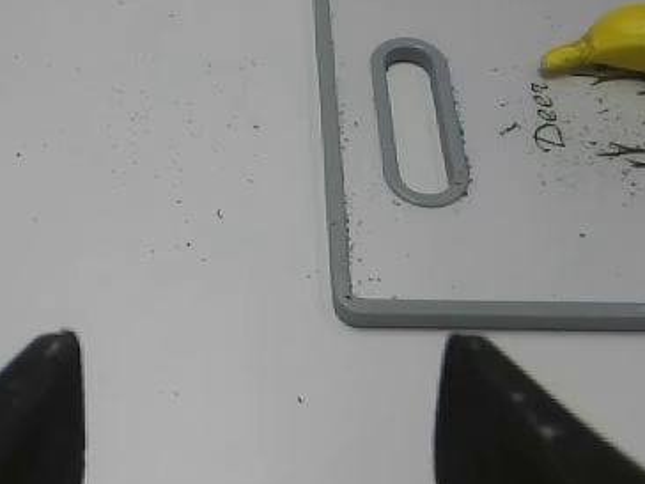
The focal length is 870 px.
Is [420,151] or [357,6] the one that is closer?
[420,151]

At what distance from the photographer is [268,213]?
409mm

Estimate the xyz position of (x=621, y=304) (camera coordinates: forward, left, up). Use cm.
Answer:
(39.0, -12.6, -2.6)

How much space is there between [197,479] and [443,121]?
0.211 meters

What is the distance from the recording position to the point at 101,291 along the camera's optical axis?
1.249ft

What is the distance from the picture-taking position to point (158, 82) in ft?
1.481

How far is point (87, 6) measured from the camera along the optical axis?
481mm

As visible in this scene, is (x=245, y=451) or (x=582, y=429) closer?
(x=582, y=429)

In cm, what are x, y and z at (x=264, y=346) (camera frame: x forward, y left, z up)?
(37.2, 2.5, -4.4)

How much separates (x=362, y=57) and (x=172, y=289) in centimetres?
17.0

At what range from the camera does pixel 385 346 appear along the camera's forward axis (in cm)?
37.6

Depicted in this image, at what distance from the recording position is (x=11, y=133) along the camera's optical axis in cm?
42.6

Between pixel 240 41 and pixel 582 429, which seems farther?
pixel 240 41

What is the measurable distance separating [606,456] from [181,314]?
29.8 centimetres

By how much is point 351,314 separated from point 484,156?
110 mm

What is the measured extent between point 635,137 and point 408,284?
0.146 meters

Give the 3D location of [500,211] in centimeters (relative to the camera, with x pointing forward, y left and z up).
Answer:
(41.2, -8.2, 1.4)

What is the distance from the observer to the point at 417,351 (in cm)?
37.6

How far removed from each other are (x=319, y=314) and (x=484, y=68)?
17.1 centimetres

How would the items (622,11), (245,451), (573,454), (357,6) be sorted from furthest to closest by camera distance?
(357,6) > (622,11) > (245,451) > (573,454)

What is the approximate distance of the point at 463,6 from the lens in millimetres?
490

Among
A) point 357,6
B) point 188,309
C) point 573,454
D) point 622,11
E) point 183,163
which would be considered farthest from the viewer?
point 357,6

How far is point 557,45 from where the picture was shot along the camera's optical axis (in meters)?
0.475
